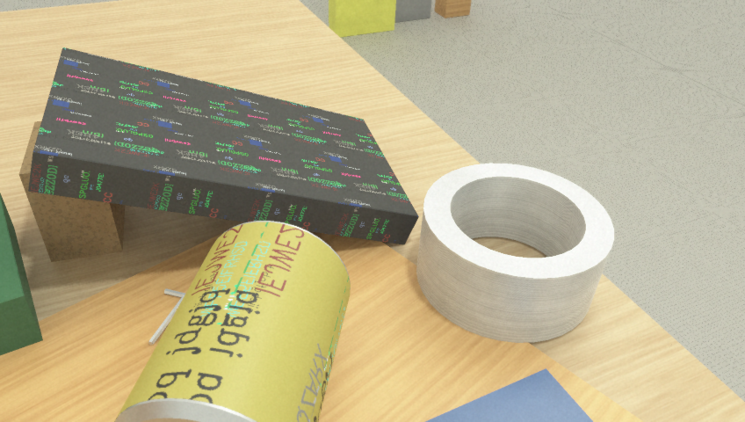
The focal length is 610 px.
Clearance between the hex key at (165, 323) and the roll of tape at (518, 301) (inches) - 5 inches
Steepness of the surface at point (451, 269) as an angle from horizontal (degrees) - 90 degrees
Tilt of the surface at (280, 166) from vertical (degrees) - 70 degrees
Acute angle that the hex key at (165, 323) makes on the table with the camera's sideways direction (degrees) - 75 degrees
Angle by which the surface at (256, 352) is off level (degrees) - 21 degrees
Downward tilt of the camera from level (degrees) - 37 degrees
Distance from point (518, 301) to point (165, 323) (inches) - 7 inches
